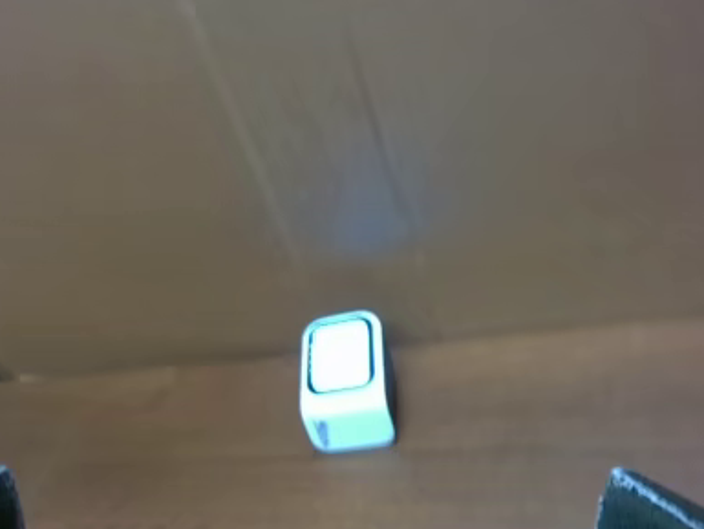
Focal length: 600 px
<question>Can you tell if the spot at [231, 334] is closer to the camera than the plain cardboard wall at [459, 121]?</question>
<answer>no</answer>
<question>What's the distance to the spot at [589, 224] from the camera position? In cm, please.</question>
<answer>60.1 cm</answer>
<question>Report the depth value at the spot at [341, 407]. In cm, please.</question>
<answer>58.9 cm</answer>
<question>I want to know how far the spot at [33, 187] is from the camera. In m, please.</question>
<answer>0.736 m</answer>
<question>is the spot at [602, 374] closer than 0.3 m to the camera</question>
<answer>no</answer>
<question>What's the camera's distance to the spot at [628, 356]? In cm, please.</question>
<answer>61.0 cm</answer>
